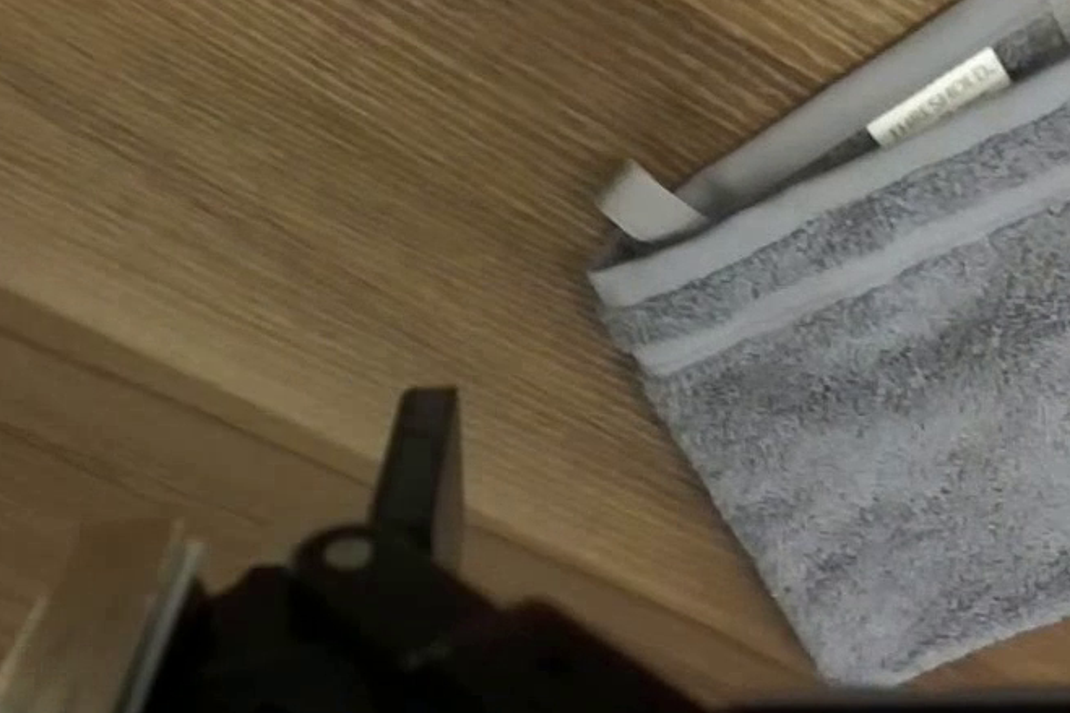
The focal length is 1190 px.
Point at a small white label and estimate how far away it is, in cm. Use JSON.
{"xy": [940, 98], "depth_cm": 34.0}
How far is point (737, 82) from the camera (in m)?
0.348
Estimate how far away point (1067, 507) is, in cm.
39.3
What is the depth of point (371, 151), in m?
0.361
